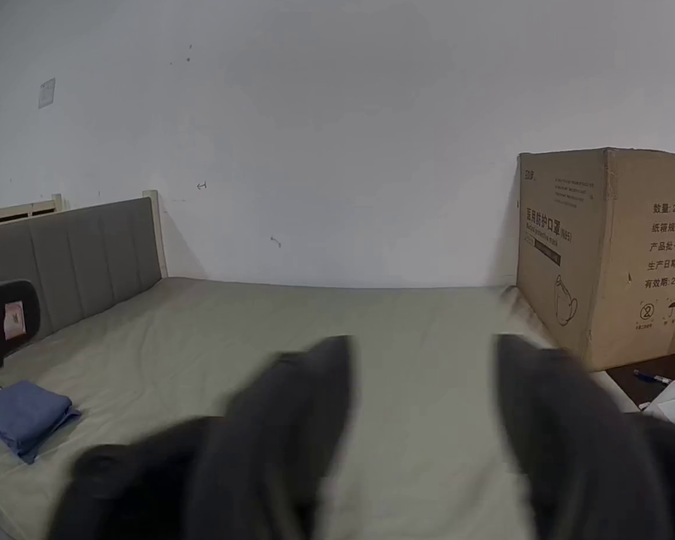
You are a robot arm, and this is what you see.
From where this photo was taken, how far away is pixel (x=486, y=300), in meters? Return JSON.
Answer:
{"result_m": 1.040}
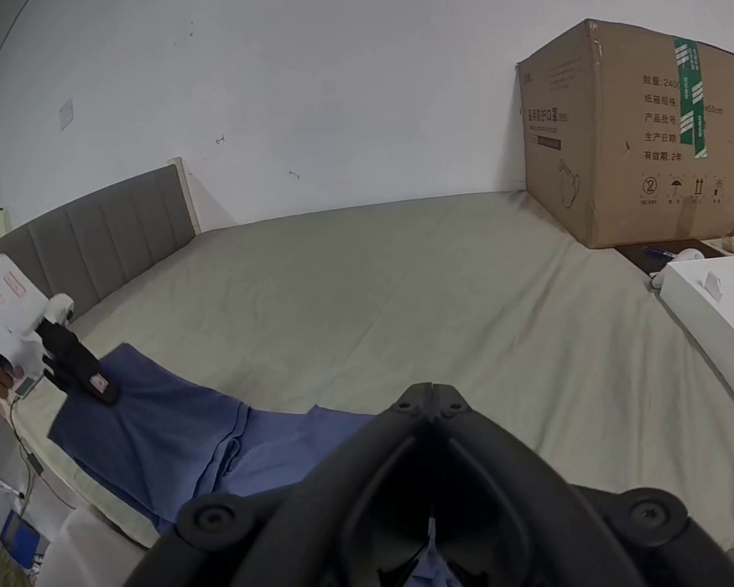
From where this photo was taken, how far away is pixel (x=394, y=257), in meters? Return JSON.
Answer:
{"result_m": 0.702}
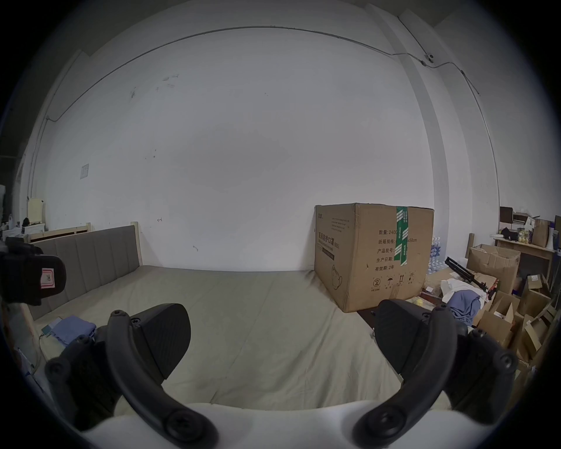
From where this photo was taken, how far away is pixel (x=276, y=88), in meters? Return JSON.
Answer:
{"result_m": 1.121}
